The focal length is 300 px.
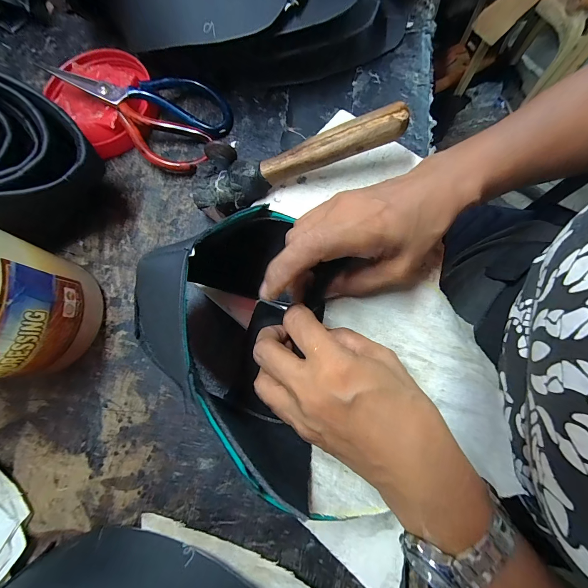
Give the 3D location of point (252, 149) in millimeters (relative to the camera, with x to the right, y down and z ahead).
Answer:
(-43, -154, 315)

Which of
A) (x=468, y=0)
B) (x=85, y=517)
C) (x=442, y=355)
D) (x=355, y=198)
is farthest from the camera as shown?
(x=468, y=0)

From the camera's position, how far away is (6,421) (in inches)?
10.67

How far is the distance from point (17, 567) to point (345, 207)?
372mm

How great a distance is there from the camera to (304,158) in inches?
9.65

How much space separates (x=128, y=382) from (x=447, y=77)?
143.5cm

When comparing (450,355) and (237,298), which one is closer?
(450,355)

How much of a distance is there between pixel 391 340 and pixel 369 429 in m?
0.092

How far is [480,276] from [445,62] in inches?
49.95

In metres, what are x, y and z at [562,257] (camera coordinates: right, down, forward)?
(0.153, -0.021, 0.167)

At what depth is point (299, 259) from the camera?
162 mm

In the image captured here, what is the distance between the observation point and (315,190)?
0.272 metres

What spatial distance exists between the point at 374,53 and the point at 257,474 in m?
0.408

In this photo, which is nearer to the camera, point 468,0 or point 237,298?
point 237,298

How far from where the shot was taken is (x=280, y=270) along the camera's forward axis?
168 mm

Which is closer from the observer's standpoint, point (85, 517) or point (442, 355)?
point (442, 355)

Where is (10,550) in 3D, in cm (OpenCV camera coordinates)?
(-22.4, 20.3, 23.6)

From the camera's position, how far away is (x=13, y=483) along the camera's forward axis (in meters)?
0.254

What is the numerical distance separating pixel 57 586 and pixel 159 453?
0.301 feet

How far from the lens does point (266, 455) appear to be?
17.2cm

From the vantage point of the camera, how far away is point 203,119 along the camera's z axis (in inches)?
12.78

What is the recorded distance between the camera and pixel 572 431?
0.456 feet

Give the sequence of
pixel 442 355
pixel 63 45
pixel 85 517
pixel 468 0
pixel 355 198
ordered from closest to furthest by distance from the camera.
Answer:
1. pixel 355 198
2. pixel 442 355
3. pixel 85 517
4. pixel 63 45
5. pixel 468 0
